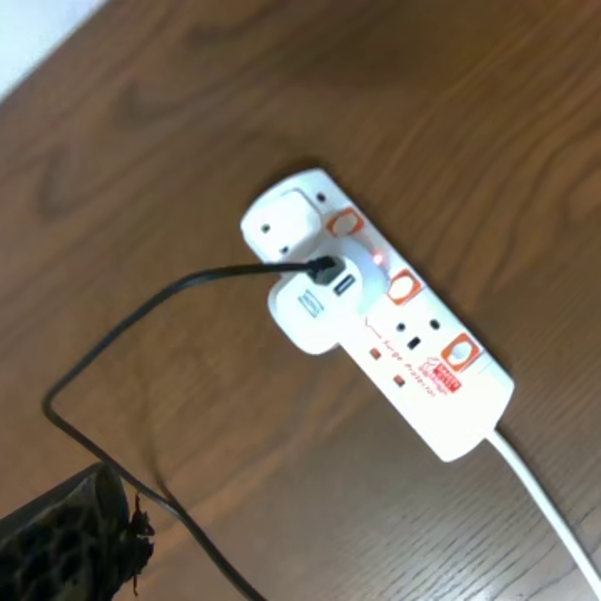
Query: Determine if the end effector, advanced 40 cm along its pointing direction, would still be short of the white adapter at (x=369, y=308). Yes or no?
Result: No.
Query: In the left-right direction, how far is the white adapter at (x=369, y=308) from the fingers? Tell me briefly.
Result: Close to 0.8 cm to the left.
